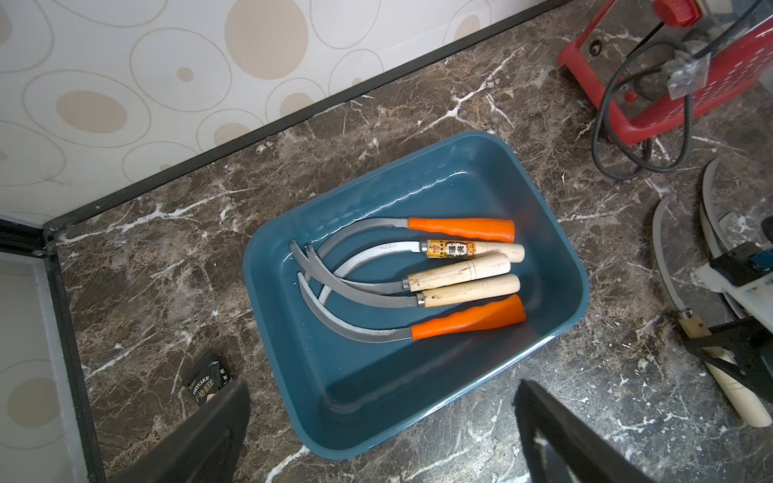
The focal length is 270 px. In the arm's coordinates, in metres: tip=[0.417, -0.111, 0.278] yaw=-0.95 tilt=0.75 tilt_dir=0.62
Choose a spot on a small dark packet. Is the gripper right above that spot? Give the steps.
Small dark packet: at (207, 378)
Where the gripper would land: (383, 344)
Gap right in the picture: about -0.208 m
Gap up in the picture: about -0.036 m
Picture right, in the arm's axes = (cos(yaw), sin(yaw)) = (cos(-0.95), sin(-0.95)) = (0.582, -0.813)
Picture up, in the arm's axes = (-sin(yaw), cos(yaw)) = (0.813, 0.582)
Move = gap right * picture right + gap up * picture up = -0.208 * (0.582, -0.813) + (-0.036) * (0.813, 0.582) = (-0.150, 0.148) m
Target = tip + move = (0.417, -0.111) + (-0.150, 0.148) = (0.267, 0.037) m
Distance to move = sqrt((-0.150)^2 + 0.148^2) = 0.211 m
Lined up (within 0.02 m)? 0.211 >= 0.02, so no
